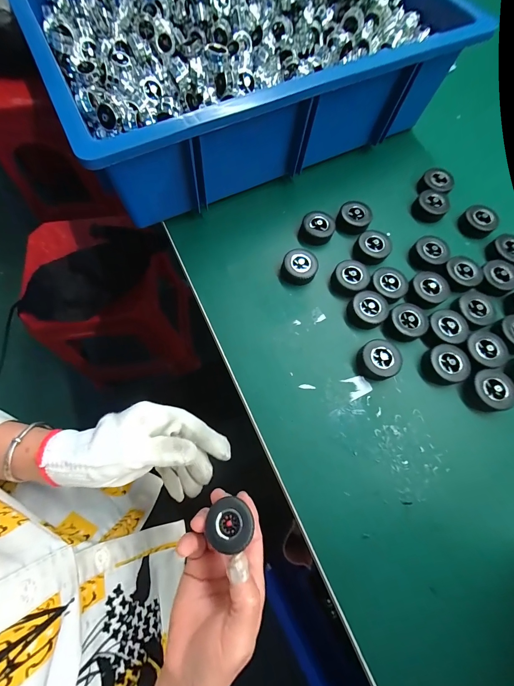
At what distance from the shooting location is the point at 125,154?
22.6cm

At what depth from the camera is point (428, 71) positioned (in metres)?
0.348

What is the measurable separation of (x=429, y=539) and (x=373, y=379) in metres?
0.135

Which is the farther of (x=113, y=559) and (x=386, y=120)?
(x=386, y=120)

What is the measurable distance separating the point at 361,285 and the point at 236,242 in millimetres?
148

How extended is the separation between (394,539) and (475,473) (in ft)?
0.322

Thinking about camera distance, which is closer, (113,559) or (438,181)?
(113,559)

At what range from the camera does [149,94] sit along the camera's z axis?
0.311 metres

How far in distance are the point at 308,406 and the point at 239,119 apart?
0.273 meters

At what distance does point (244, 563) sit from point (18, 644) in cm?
14.1

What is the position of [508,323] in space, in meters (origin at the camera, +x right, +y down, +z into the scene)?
(0.257, -0.021, 0.318)

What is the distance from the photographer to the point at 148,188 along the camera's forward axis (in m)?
0.278

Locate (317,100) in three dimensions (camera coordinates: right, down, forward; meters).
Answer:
(0.058, -0.242, 0.285)

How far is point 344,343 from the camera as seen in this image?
1.004 feet

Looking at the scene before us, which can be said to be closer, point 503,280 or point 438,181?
point 503,280

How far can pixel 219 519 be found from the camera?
233 mm

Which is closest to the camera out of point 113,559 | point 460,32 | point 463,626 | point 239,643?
point 239,643

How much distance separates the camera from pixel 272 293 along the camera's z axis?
1.049 feet

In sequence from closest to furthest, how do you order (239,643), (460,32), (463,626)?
(239,643) < (463,626) < (460,32)

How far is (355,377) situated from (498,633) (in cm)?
21.0

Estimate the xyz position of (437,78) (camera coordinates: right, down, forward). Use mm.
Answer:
(227, -337, 374)

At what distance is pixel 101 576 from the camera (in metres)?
0.270

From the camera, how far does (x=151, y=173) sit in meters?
0.263
